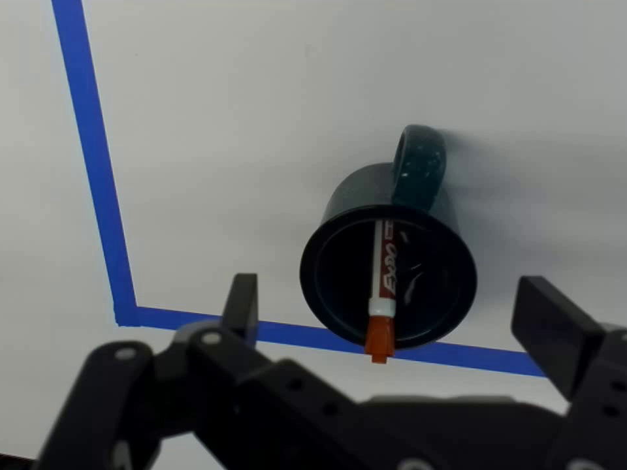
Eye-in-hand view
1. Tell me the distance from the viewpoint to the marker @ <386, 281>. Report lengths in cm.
30.6
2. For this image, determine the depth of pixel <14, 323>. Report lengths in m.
0.489
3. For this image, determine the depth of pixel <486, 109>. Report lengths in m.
0.320
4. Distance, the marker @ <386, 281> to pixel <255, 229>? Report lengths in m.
0.131
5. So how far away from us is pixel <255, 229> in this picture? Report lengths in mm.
390
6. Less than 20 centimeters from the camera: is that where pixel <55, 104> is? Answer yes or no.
No
